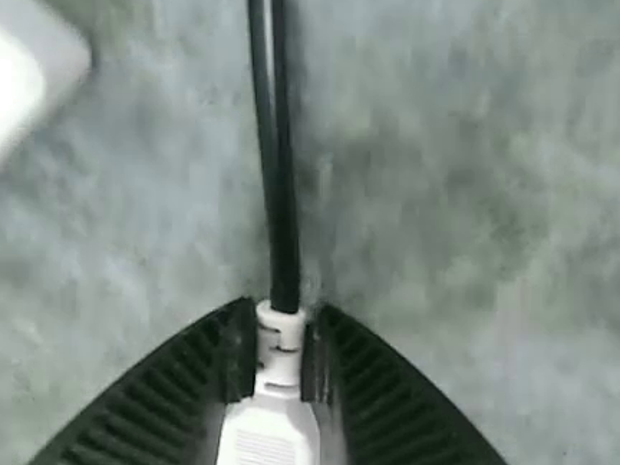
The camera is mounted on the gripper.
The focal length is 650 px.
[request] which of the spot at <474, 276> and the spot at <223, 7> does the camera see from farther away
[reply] the spot at <474, 276>
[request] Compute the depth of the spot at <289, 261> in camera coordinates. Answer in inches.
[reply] 4.3 in
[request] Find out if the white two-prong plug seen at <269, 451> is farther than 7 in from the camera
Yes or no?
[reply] no
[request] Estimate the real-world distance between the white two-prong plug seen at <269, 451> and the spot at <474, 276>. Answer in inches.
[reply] 2.0 in
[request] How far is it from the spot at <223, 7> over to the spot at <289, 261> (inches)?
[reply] 1.6 in
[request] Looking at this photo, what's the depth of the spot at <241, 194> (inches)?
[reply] 4.2 in
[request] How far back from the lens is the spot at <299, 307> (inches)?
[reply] 4.5 in
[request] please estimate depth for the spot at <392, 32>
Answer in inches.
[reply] 3.7 in
